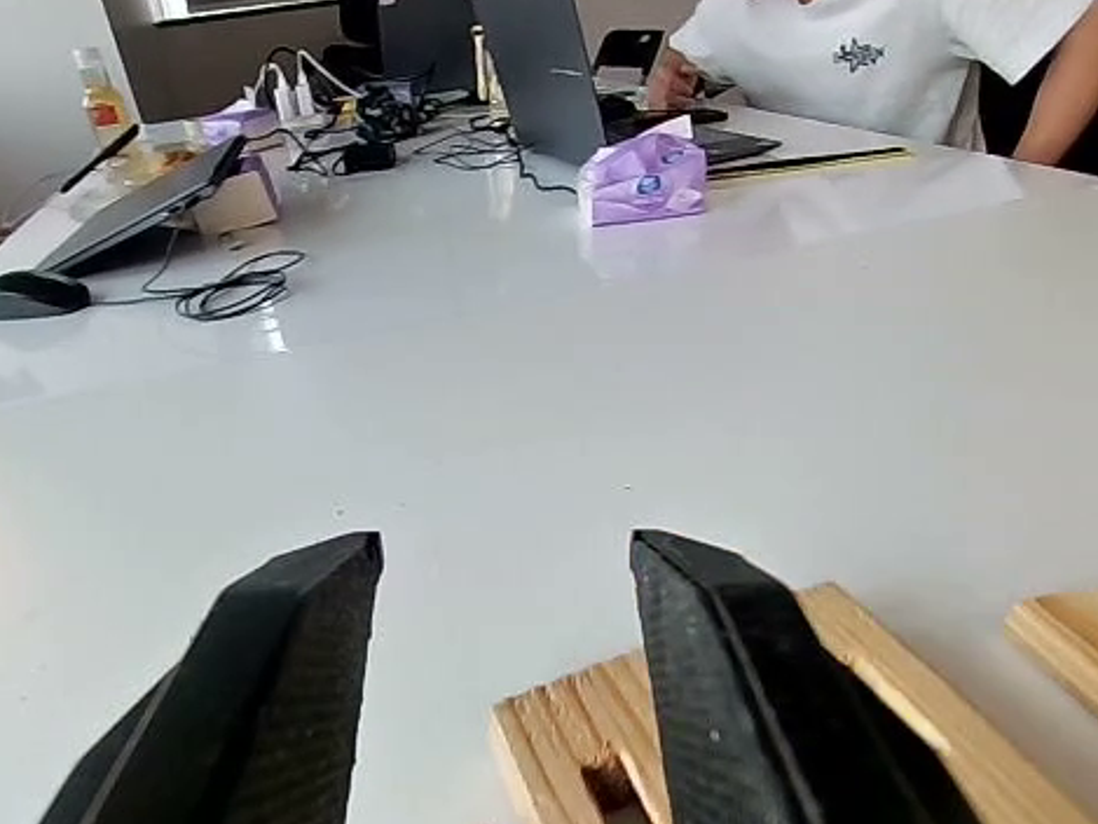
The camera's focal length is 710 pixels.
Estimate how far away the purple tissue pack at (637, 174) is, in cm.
68.8
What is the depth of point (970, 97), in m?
1.007
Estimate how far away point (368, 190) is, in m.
0.962
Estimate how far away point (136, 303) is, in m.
0.676
